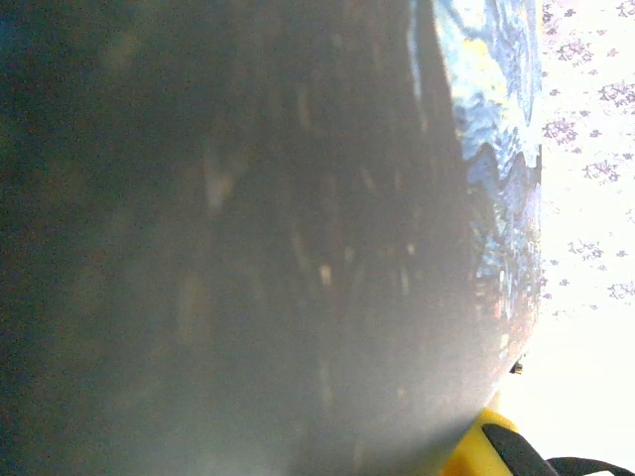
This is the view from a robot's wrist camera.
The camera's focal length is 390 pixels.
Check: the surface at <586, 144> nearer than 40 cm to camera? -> no
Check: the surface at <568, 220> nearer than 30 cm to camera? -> no
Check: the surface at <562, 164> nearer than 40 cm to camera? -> no
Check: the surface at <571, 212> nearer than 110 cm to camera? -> yes
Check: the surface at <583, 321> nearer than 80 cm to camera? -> yes
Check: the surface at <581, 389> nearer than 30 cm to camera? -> no
